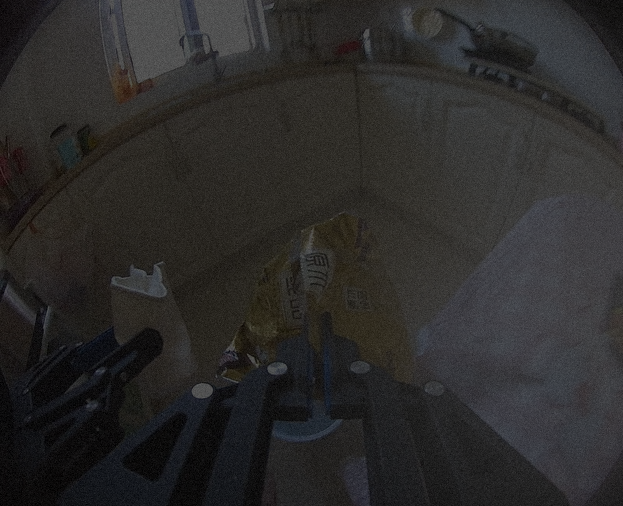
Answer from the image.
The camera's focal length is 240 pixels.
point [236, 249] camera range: 107.0 cm
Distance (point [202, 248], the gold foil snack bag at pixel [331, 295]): 95.4 cm
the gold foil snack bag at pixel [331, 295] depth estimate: 13.4 cm
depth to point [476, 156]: 66.9 cm
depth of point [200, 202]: 83.4 cm
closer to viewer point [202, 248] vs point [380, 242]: Point [202, 248]
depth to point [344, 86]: 88.3 cm
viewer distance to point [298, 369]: 8.3 cm
